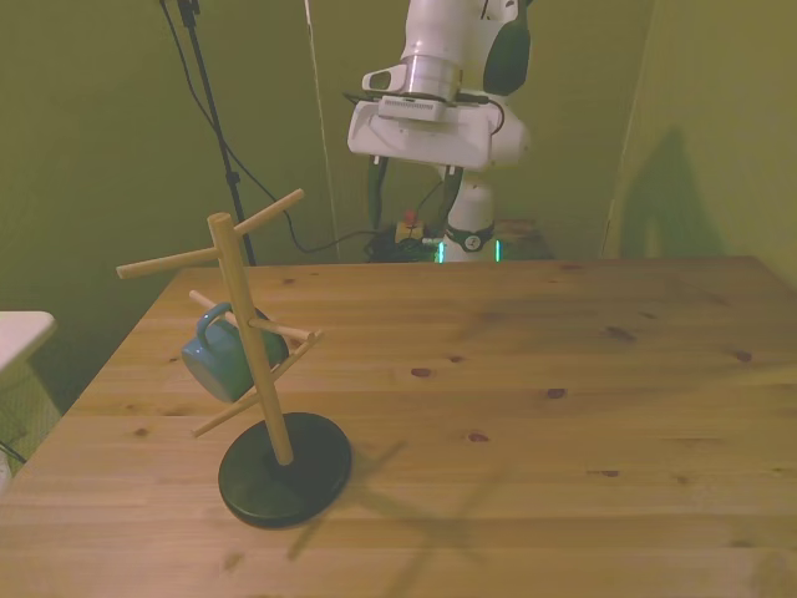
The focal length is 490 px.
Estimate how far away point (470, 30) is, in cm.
62.6
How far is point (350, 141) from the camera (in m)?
0.679
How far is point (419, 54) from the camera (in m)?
0.612
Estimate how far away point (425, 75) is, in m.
0.612
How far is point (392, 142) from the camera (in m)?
0.659
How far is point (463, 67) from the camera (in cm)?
64.3
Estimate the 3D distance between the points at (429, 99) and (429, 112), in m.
0.017
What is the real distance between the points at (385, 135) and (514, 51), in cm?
21.4
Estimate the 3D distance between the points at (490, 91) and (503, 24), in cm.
8.8
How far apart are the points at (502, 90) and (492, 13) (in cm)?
19.6
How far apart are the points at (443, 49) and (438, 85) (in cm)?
4.3
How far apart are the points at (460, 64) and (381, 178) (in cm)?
17.8
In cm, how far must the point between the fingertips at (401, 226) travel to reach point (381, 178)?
7.2
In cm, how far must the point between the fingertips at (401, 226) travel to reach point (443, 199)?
7.2
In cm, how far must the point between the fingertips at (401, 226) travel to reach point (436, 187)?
7.3
